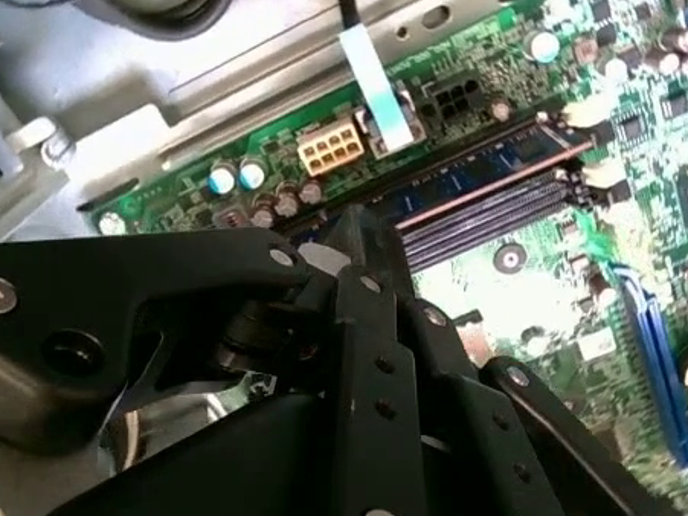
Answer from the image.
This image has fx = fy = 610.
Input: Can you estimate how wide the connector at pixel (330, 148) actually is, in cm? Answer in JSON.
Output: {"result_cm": 1.3}
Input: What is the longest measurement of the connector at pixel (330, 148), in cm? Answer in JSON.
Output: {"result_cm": 1.9}
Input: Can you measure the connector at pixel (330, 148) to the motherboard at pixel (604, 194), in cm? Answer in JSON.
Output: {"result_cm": 8.7}
